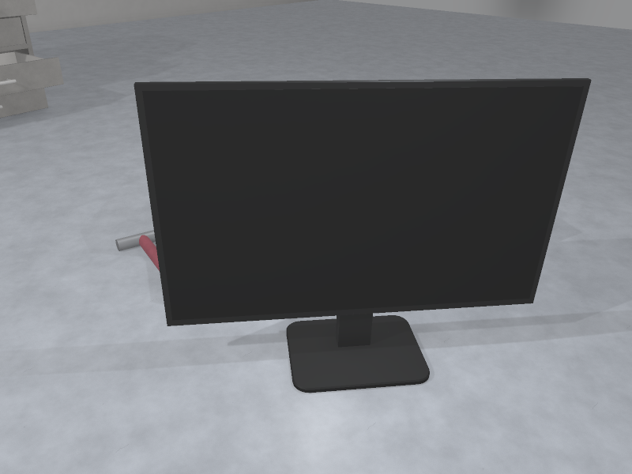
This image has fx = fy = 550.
### Is the gap between the camera and the monitor at (353,207) smaller than 100 centimetres? Yes or no?
yes

### Length of the straight line joining the surface at (227,184) and the surface at (558,132) (cm)? A rough figure will do. Don't use digits.
forty-seven centimetres

### Work out how far the surface at (213,84) is from the camera's viewpoint. (Unit: cm) A rough figure will do. Don't use digits.
sixty-seven centimetres

### Need depth of the surface at (419,392) from the camera. (Unit: cm) A rough figure will do. Don't use digits.
eighty-four centimetres

